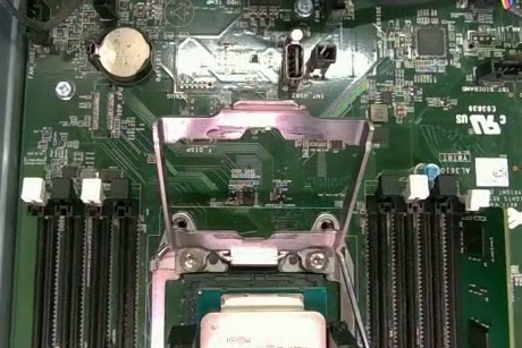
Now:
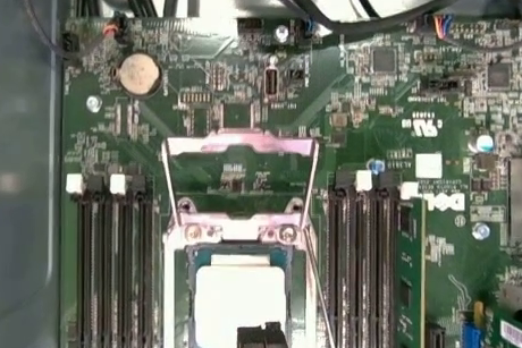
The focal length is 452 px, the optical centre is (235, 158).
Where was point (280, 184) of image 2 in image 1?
[305, 195]
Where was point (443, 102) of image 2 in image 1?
[505, 93]
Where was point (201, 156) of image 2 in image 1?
[203, 158]
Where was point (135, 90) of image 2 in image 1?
[119, 72]
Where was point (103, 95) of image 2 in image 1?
[78, 80]
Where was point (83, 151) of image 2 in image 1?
[49, 151]
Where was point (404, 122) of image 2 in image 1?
[459, 118]
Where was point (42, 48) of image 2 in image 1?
[0, 15]
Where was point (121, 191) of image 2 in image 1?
[96, 199]
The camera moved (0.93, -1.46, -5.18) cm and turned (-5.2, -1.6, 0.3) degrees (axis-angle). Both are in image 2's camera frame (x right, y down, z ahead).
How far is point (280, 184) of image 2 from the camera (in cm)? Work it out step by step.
Same point in image 1: (305, 195)
Lens distortion: small
Corrected for the turn = (305, 195) rotated by (5.2, 1.6, -0.3) degrees = (318, 154)
Parallax in x = 318 − 280 = 38 px
Pixels from centre = 318 − 235 = 83 px
Depth = (focal length × move right − pixels from centre × move ahead) ÷ parallax = (452 × 0.93 − 83 × (-5.18)) ÷ 38 = (420.36 − (-429.94)) ÷ 38 = 850.3 ÷ 38 = 22.4 cm
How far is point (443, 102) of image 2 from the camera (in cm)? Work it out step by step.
Same point in image 1: (505, 93)
Lens distortion: small
Corrected for the turn = (505, 93) rotated by (5.2, 1.6, -0.3) degrees = (527, 47)
Parallax in x = 527 − 443 = 84 px
Pixels from centre = 527 − 235 = 292 px
Depth = (focal length × move right − pixels from centre × move ahead) ÷ parallax = (452 × 0.93 − 292 × (-5.18)) ÷ 84 = (420.36 − (-1512.56)) ÷ 84 = 1932.92 ÷ 84 = 23.0 cm
